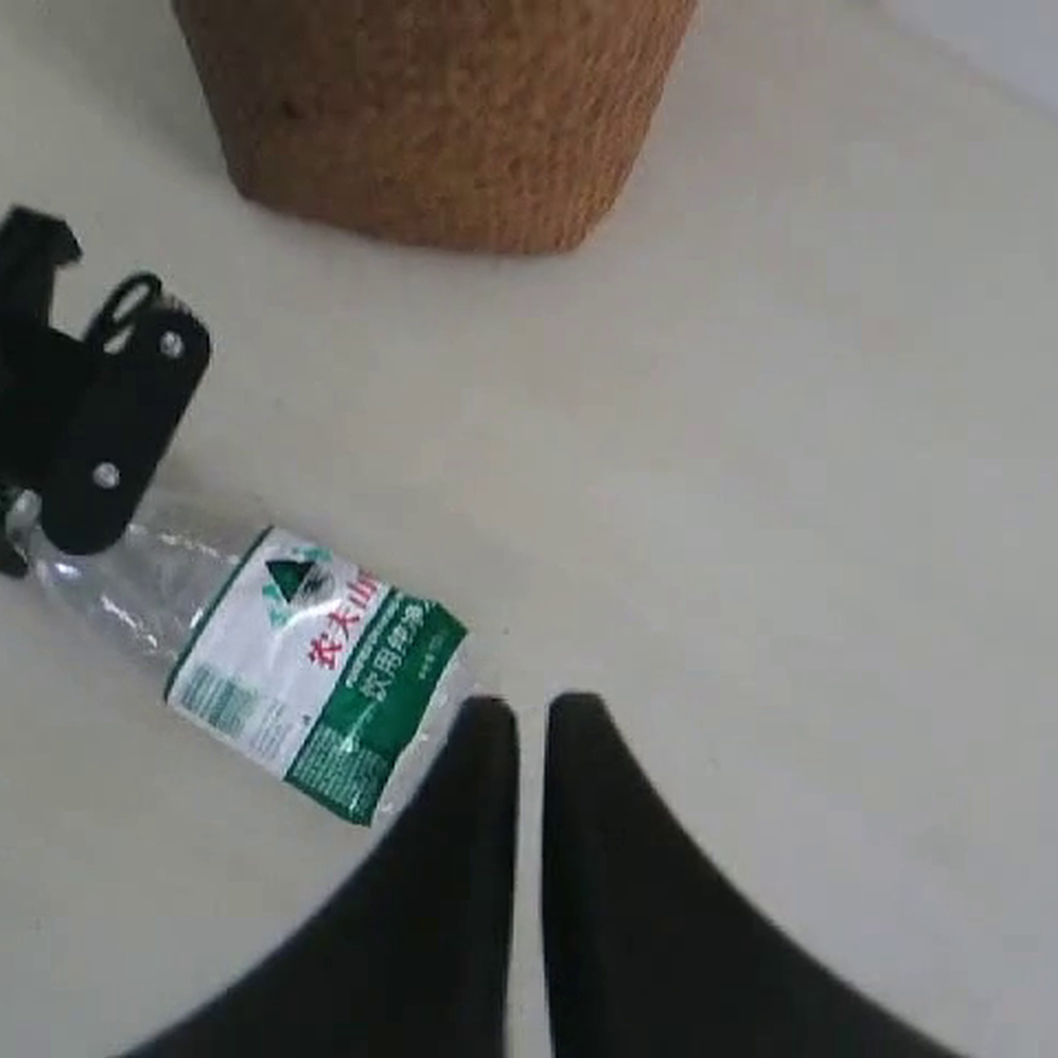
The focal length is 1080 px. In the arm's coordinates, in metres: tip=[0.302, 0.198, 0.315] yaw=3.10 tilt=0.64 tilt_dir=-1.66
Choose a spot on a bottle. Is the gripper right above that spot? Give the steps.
Bottle: pixel (331, 673)
Spot straight below the gripper: (488, 787)
Offset right in the picture ≈ -0.058 m
Offset up in the picture ≈ 0.039 m
Picture right, in the arm's axes = (cos(yaw), sin(yaw)) = (cos(3.10), sin(3.10)) = (-0.999, 0.042)
Picture up, in the arm's axes = (-sin(yaw), cos(yaw)) = (-0.042, -0.999)
Move = offset right · picture right + offset up · picture up = -0.058 · (-0.999, 0.042) + 0.039 · (-0.042, -0.999) = (0.056, -0.041) m
New position = tip + move = (0.302, 0.198) + (0.056, -0.041) = (0.358, 0.157) m
Length of the move = √(0.056² + (-0.041)²) = 0.069 m
Lined up (within 0.02 m)? 0.069 ≥ 0.02, so no
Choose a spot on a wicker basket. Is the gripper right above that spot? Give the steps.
Wicker basket: pixel (439, 122)
Spot straight below the gripper: (488, 787)
Offset right in the picture ≈ -0.025 m
Offset up in the picture ≈ 0.222 m
Picture right, in the arm's axes = (cos(yaw), sin(yaw)) = (cos(3.10), sin(3.10)) = (-0.999, 0.042)
Picture up, in the arm's axes = (-sin(yaw), cos(yaw)) = (-0.042, -0.999)
Move = offset right · picture right + offset up · picture up = -0.025 · (-0.999, 0.042) + 0.222 · (-0.042, -0.999) = (0.016, -0.223) m
New position = tip + move = (0.302, 0.198) + (0.016, -0.223) = (0.318, -0.025) m
Length of the move = √(0.016² + (-0.223)²) = 0.224 m
Lined up (within 0.02 m)? 0.224 ≥ 0.02, so no
